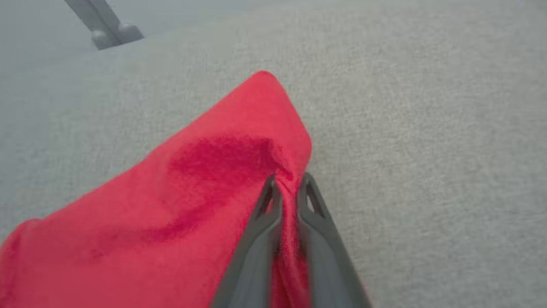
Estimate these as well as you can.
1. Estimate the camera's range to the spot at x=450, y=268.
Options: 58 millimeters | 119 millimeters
119 millimeters
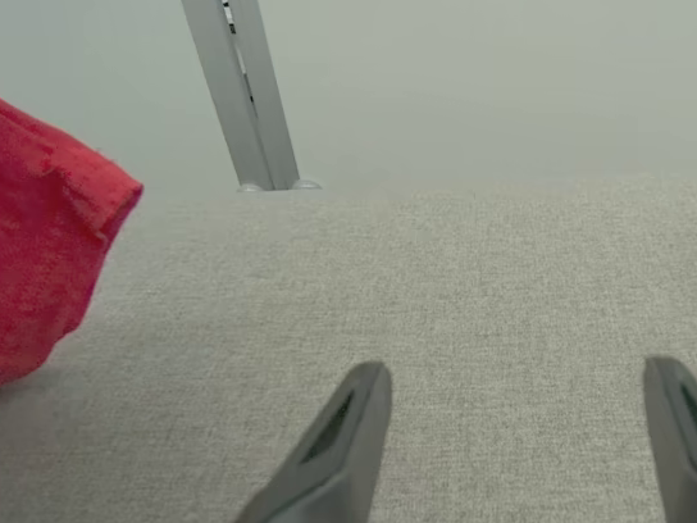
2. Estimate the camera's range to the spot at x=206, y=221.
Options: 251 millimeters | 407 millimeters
407 millimeters
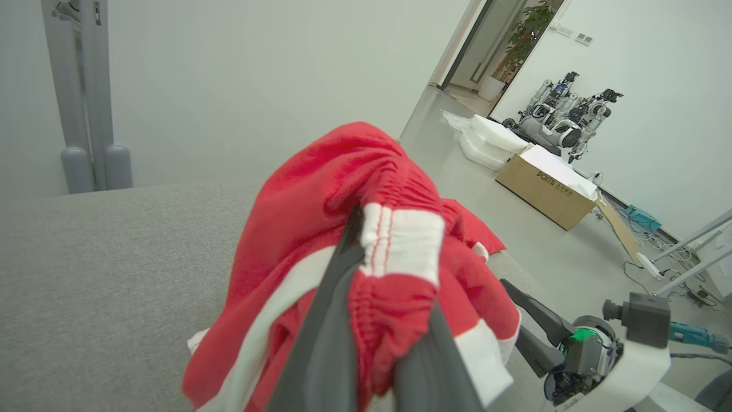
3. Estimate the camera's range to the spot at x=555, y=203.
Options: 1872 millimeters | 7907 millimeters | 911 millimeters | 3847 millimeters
1872 millimeters
